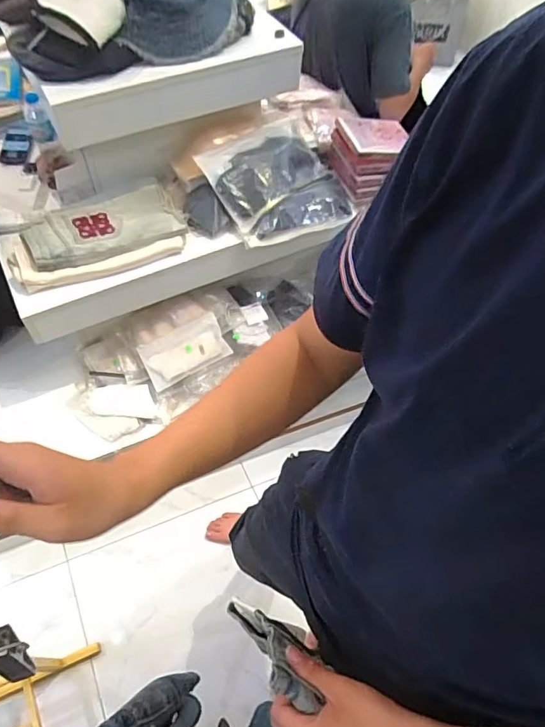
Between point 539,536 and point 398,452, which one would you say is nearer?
point 539,536

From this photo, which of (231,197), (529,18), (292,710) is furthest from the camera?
(231,197)

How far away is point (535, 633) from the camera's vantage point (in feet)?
0.853

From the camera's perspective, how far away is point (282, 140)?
1349mm

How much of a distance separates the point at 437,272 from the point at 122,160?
1.255 metres

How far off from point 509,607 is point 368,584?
13.1cm

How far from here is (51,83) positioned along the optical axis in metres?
1.076

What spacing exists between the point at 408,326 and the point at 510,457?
0.100 meters

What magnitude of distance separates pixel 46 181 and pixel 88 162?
12.4 cm

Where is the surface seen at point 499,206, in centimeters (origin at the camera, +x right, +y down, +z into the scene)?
(10.8, -7.3, 25.0)

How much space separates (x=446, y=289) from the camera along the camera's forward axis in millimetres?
272

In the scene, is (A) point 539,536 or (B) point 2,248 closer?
(A) point 539,536

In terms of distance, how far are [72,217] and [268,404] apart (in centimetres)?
103.5

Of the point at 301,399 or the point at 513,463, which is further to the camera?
the point at 301,399

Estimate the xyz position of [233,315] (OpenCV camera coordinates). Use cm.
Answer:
(-11.7, -12.0, 135.3)

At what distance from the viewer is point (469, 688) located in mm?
329

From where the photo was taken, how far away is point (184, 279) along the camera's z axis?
1.272 m

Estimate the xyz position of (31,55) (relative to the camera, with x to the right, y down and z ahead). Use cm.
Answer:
(-52.8, -65.2, 108.5)

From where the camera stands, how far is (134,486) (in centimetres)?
34.5

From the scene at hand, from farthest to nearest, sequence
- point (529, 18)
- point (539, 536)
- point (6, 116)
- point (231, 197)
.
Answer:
1. point (6, 116)
2. point (231, 197)
3. point (529, 18)
4. point (539, 536)

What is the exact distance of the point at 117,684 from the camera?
42.69 inches

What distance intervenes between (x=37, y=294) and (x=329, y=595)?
38.83 inches

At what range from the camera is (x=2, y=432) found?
3.949ft
